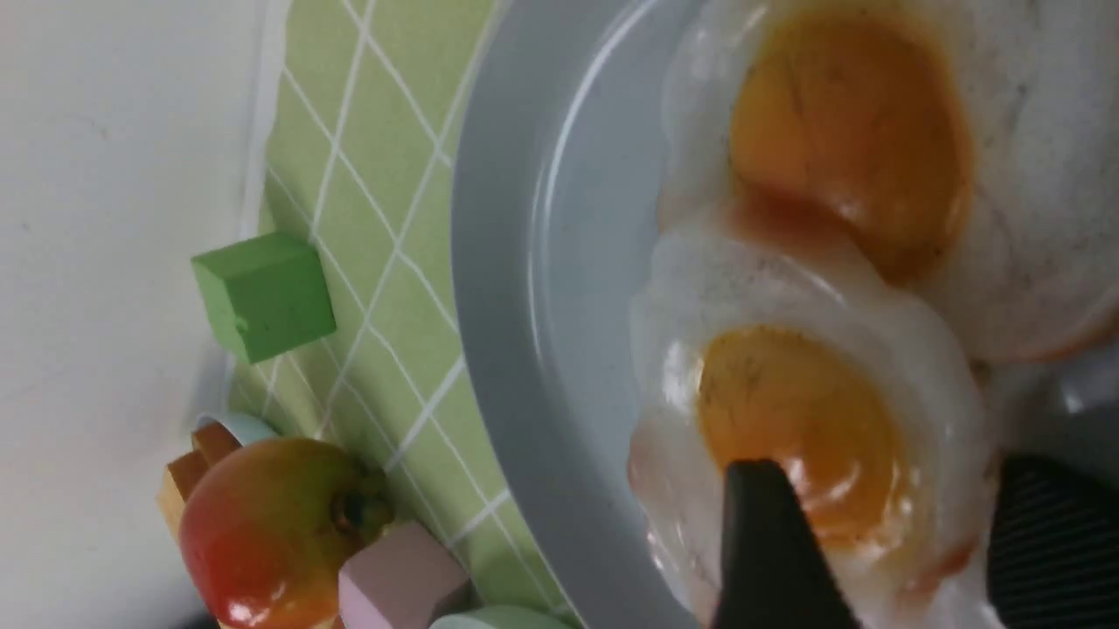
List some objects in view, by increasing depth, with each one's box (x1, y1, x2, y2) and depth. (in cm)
1. fried egg: [658, 0, 1119, 363]; 10.5 cm
2. fried egg: [629, 196, 995, 629]; 12.9 cm
3. gray plate: [452, 0, 698, 629]; 17.0 cm
4. green cube block: [191, 232, 337, 363]; 29.0 cm
5. pink cube block: [339, 522, 469, 629]; 30.0 cm
6. red yellow apple: [179, 439, 393, 629]; 30.1 cm
7. orange wooden block: [191, 423, 240, 467]; 42.0 cm

